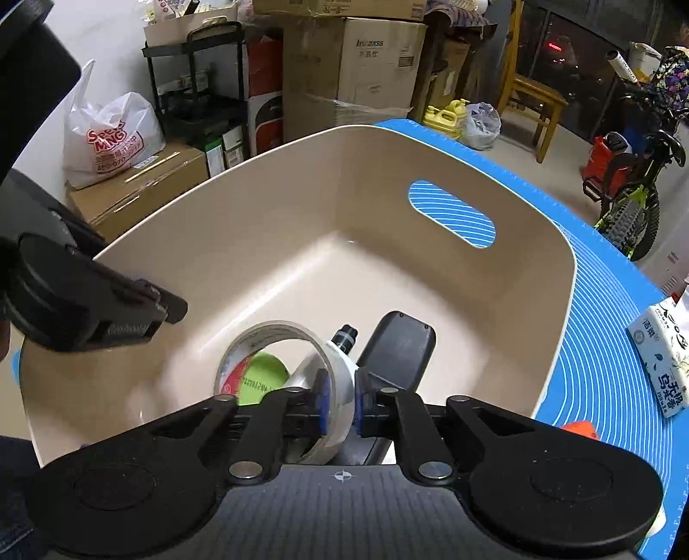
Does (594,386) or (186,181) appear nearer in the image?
(594,386)

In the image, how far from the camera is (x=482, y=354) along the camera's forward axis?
25.1cm

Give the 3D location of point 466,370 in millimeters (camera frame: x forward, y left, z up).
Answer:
(247, -102, -56)

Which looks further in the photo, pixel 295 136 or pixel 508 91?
pixel 508 91

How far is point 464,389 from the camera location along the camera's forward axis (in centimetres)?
23.5

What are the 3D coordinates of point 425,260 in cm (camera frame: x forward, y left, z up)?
(28.4, -7.6, 3.8)

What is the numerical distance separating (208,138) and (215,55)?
0.313 metres

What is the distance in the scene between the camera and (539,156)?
152.3 cm

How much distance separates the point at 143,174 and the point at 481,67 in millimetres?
1803

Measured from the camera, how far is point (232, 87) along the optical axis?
835mm

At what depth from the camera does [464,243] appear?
0.250 metres

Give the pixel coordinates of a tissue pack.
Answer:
(665, 360)

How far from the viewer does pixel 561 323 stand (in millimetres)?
139

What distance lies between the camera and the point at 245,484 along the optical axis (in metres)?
0.053

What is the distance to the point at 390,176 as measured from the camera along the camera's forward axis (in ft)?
0.842

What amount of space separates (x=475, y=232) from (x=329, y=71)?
0.691 m

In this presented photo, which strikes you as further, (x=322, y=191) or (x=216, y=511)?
(x=322, y=191)

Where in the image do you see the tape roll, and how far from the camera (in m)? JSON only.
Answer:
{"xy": [276, 371], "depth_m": 0.212}

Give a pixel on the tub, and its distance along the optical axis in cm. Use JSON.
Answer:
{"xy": [267, 207], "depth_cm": 22.7}

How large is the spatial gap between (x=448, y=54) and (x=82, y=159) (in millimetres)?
1452
